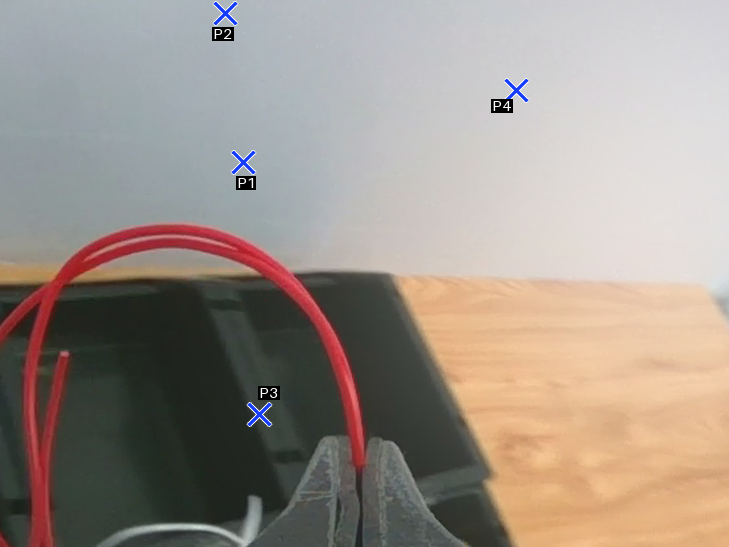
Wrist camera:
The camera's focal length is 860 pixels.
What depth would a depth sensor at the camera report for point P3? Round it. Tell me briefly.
About 40 centimeters.
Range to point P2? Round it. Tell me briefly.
Around 39 centimeters.
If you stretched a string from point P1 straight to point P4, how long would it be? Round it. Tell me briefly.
Somewhere around 17 centimeters.
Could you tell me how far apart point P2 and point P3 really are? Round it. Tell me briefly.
About 18 centimeters, straight-line.
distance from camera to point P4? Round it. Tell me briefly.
51 centimeters from the camera.
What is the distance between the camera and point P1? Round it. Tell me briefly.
Roughly 48 centimeters from the viewpoint.
